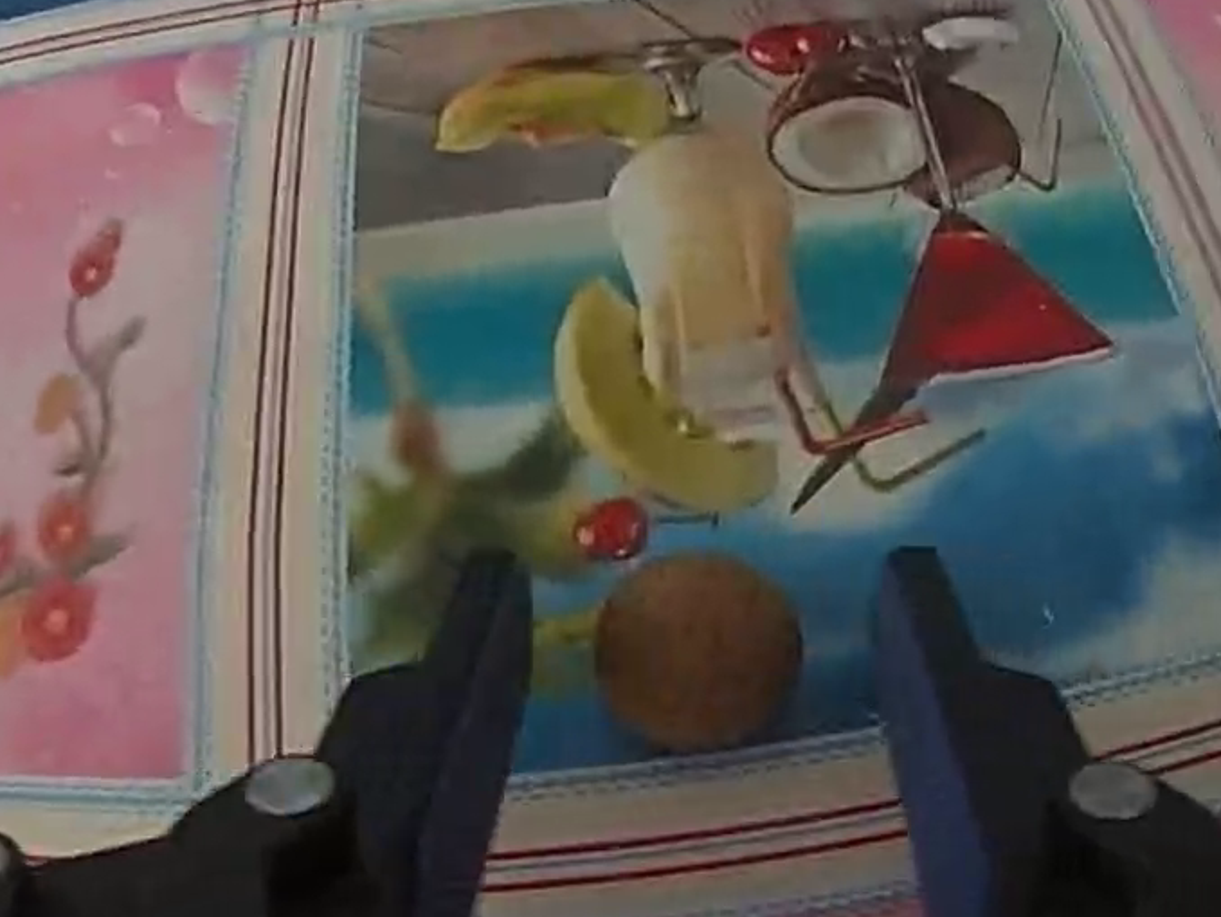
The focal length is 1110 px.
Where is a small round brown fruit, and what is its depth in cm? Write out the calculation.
Position in the image: (701, 644)
Opposite edges: (595, 653), (802, 653)
Span in the image = 802 - 595 = 207 px
Physical span ≈ 2.4 cm
Distance from the camera = focal length × physical span / span in the image = 1110 × 2.4 / 207 = 12.9 cm
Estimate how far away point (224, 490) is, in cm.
14.0
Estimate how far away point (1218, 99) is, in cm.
18.2
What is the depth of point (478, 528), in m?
0.139
